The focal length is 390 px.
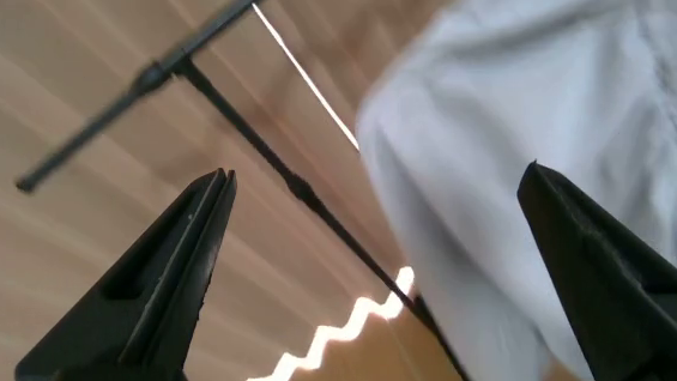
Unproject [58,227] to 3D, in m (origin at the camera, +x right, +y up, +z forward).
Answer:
(-0.627, -0.082, 0.889)

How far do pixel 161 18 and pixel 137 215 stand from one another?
462 mm

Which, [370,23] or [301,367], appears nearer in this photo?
[370,23]

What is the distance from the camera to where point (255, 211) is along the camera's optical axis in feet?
3.50

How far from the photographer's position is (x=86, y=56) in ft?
2.37

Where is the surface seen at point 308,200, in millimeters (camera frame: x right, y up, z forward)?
(-55, -20, 752)

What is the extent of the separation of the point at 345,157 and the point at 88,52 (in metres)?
0.60

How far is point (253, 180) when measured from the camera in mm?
994

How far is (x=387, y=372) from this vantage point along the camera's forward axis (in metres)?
1.30

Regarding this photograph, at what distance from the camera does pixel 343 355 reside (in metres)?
1.43

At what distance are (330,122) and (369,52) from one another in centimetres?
19.1

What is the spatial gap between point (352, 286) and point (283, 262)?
0.32 metres

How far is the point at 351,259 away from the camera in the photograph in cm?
127.2

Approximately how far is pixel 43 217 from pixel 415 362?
110.4cm

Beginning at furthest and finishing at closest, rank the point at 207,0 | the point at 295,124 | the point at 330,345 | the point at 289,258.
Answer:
the point at 330,345
the point at 289,258
the point at 295,124
the point at 207,0

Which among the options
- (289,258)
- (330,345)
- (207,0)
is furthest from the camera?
(330,345)

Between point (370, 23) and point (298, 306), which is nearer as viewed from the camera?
point (370, 23)

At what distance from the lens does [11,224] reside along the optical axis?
85.4cm

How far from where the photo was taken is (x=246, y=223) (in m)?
1.07

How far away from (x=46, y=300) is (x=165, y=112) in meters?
0.58

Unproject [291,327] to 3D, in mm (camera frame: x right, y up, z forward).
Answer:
(-167, -499, 1419)

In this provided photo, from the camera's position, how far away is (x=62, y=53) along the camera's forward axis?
2.301 feet

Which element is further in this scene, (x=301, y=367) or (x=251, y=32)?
(x=301, y=367)
